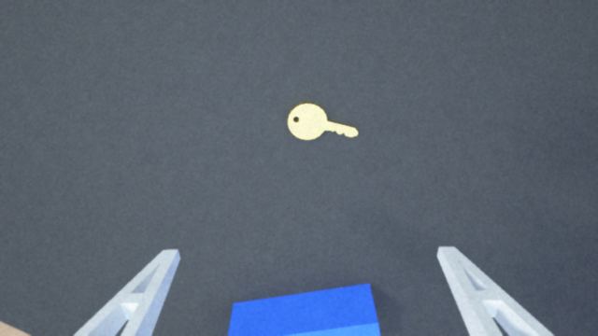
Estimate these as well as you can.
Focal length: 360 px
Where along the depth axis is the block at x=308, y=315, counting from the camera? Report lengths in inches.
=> 10.6 inches
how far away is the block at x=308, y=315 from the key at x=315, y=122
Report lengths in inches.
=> 6.0 inches
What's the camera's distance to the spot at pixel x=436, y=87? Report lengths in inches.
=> 7.9 inches
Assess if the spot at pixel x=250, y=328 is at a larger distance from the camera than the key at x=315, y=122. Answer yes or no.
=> yes
